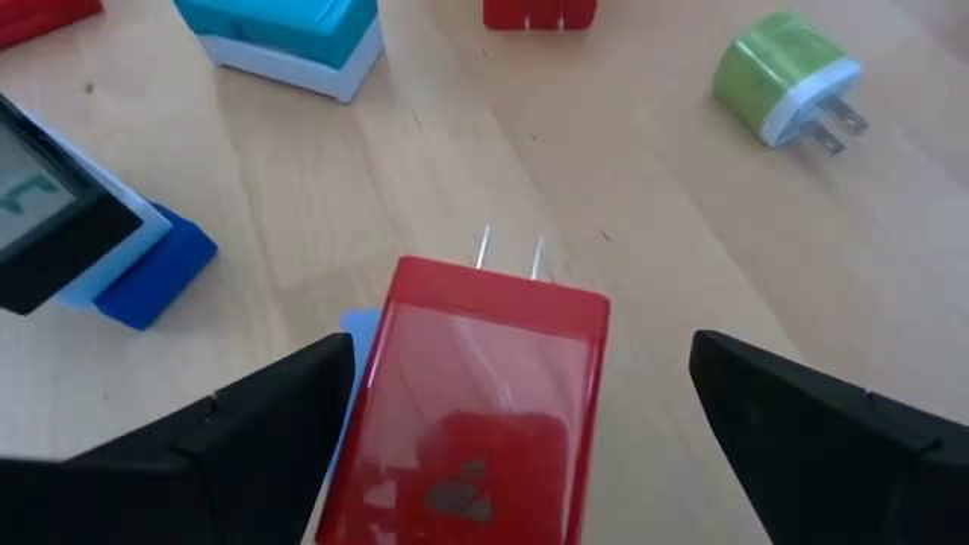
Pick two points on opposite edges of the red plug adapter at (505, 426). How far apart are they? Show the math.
True span ~ 4.2 cm
Edges: (358, 398), (589, 443)
Span in pixels = sqrt((589 - 358)**2 + (443 - 398)**2) = 235 px
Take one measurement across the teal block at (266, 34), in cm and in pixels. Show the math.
True span ~ 6.2 cm
Edges: (197, 34), (362, 34)
Span in pixels = 362 - 197 = 165 px
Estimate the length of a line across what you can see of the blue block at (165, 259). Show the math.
True span ~ 3.5 cm
Edges: (127, 324), (188, 221)
Span in pixels = sqrt((188 - 127)**2 + (324 - 221)**2) = 120 px
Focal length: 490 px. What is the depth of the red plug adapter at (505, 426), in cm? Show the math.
Distance = focal length * true span / span in pixels = 490 * 4.2 / 235 = 8.8 cm
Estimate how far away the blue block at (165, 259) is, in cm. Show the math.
Distance = focal length * true span / span in pixels = 490 * 3.5 / 120 = 14.3 cm
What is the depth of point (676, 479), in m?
0.134
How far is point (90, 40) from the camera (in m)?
0.200
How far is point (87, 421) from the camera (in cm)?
13.8
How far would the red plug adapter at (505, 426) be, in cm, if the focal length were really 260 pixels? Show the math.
Distance = focal length * true span / span in pixels = 260 * 4.2 / 235 = 4.6 cm
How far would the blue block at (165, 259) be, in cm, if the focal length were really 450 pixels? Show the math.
Distance = focal length * true span / span in pixels = 450 * 3.5 / 120 = 13.1 cm
